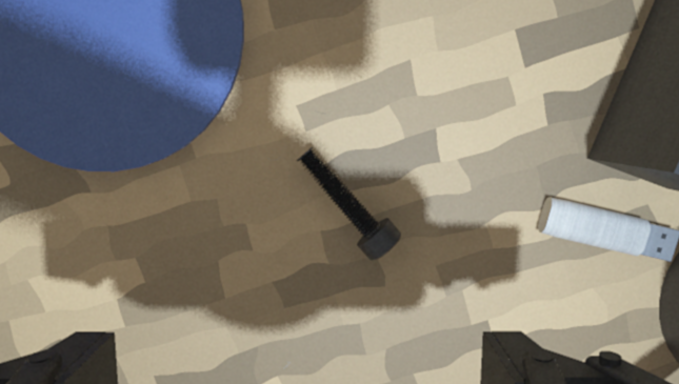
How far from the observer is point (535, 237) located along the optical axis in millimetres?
199

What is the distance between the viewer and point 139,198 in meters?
0.198

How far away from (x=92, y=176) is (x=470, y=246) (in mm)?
144

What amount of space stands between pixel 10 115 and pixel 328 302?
134 mm

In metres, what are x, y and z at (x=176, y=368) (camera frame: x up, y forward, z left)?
(-0.069, 0.207, 0.064)

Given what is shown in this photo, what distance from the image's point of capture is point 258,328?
0.672 ft

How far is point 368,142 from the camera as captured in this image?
0.195 m

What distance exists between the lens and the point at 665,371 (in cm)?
20.6

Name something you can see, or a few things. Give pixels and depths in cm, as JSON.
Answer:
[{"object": "coaster", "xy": [95, 43], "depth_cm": 18.7}, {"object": "plug", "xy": [606, 229], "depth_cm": 19.0}, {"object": "bolt", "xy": [372, 230], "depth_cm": 18.9}]

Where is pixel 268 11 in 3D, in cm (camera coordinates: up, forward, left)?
(6.5, 18.9, 2.5)

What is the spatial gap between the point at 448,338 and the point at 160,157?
12.8 cm

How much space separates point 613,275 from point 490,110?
0.261ft

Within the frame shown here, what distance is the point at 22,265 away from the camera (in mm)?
202

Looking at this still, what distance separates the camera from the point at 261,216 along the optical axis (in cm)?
19.9

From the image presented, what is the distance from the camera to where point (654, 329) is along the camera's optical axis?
204 mm
